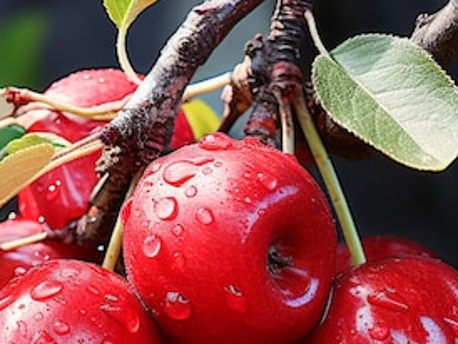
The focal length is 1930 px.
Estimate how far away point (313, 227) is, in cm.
42.6
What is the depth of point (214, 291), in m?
0.415
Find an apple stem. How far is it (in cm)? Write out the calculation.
Location: (330, 179)
Opposite edges: (296, 92), (361, 263)
Span in the image = sqrt((361 - 296)**2 + (263 - 92)**2) = 183 px
Physical span ~ 4.2 cm
Depth = focal length * physical span / span in the image = 1930 * 4.2 / 183 = 44.3 cm
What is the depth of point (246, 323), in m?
0.417
